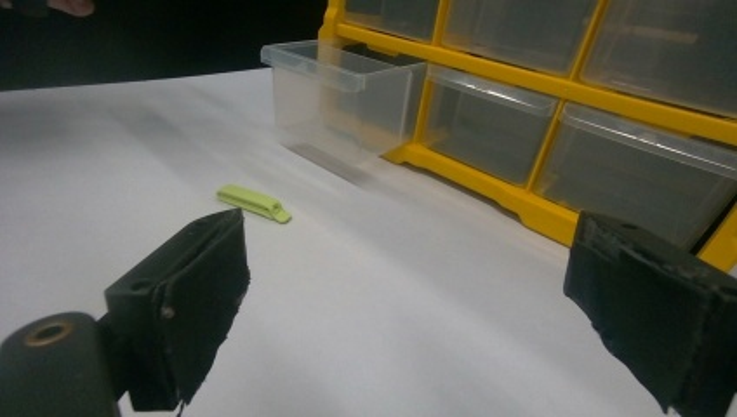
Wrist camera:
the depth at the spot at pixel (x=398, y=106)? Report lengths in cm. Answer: 34 centimetres or so.
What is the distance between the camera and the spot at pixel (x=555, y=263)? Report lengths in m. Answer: 0.28 metres from the camera.
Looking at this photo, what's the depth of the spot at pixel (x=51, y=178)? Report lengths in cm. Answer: 31 centimetres, roughly.
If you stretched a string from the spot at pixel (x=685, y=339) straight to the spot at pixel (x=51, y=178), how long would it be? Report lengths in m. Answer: ~0.40 metres
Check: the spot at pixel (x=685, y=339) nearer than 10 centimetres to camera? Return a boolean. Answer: true
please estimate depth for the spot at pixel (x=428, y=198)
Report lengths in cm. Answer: The spot at pixel (x=428, y=198) sits about 35 centimetres away.
